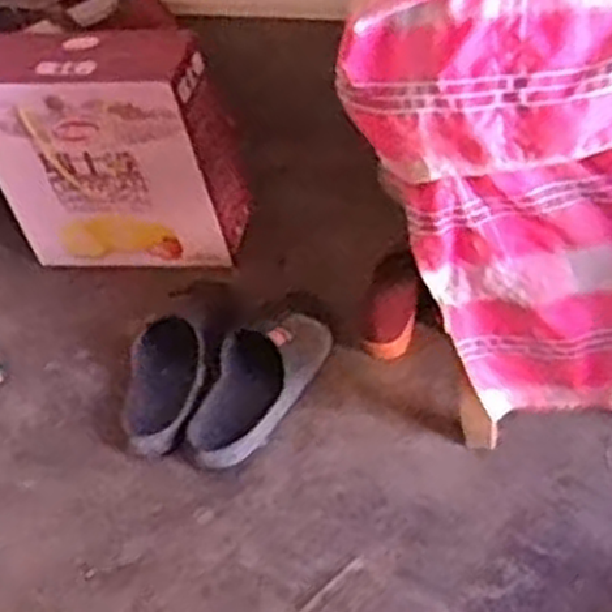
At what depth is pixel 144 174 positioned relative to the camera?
136.8cm

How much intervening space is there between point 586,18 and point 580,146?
0.333ft

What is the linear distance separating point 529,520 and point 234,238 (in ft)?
1.936

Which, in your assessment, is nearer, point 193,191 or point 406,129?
point 406,129

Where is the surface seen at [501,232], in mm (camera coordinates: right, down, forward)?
(178, -67, 908)

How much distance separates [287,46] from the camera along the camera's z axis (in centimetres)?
139.7

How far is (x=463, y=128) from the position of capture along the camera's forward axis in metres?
0.833

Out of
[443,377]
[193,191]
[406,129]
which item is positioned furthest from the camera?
[193,191]

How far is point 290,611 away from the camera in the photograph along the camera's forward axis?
3.589ft

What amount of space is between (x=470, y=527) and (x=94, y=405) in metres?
0.502

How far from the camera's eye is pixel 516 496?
111.7 cm

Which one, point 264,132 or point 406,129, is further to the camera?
point 264,132

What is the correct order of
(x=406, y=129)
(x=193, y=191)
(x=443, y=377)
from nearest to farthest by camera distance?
1. (x=406, y=129)
2. (x=443, y=377)
3. (x=193, y=191)

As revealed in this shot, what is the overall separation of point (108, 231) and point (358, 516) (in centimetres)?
55.9

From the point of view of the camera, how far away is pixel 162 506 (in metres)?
1.211

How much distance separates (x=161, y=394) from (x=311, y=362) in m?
0.185

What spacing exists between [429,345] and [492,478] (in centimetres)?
19.8

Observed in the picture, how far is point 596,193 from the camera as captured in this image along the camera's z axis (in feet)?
2.808

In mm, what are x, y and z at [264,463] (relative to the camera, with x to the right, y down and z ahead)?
(-45, 182, 1205)

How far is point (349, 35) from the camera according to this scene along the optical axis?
871mm

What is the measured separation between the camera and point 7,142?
137.1 cm

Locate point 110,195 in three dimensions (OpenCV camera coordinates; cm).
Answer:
(-25.2, -14.7, 139.9)

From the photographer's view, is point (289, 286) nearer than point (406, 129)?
No
